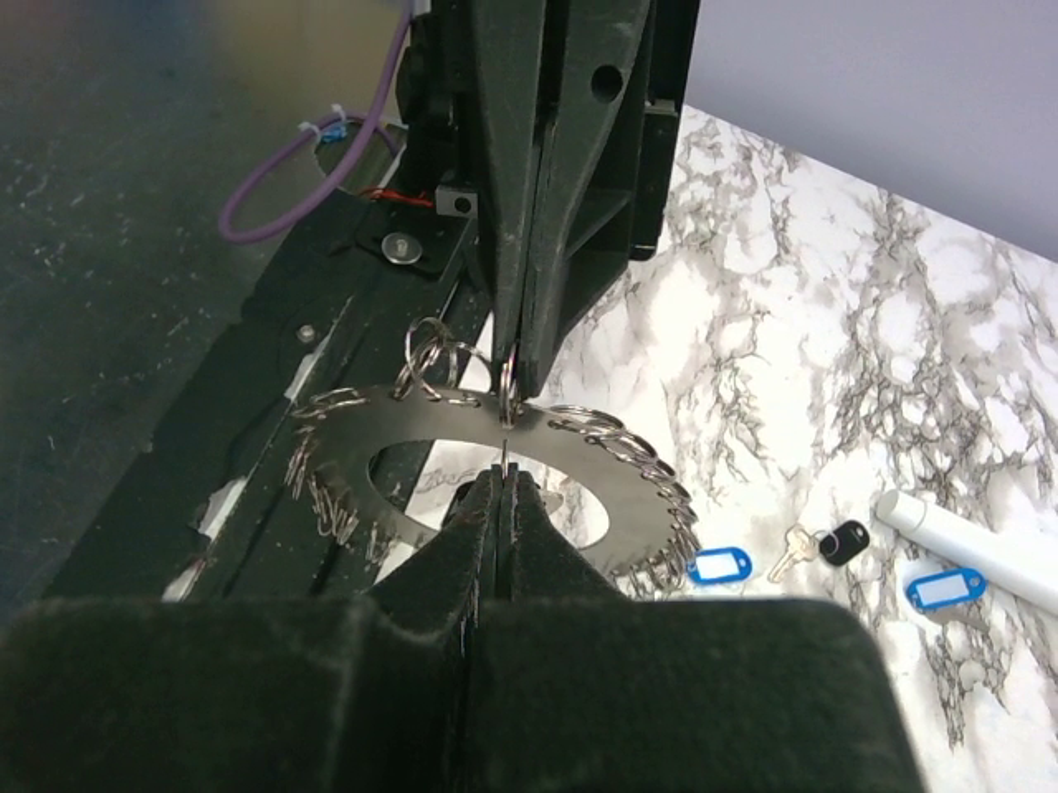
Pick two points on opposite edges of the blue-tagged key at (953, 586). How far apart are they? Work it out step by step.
True size ~ 5.0 cm
Opposite edges: (909, 598), (984, 579)
Apparent size = sqrt((984 - 909)**2 + (598 - 579)**2) = 77 px
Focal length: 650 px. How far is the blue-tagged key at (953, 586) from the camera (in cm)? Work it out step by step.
Distance from the camera = focal length * true size / apparent size = 650 * 5.0 / 77 = 42.2 cm
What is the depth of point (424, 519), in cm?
39.7
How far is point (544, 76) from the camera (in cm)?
16.7
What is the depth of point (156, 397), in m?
0.390
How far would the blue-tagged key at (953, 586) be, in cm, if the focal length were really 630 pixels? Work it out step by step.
Distance from the camera = focal length * true size / apparent size = 630 * 5.0 / 77 = 40.9 cm
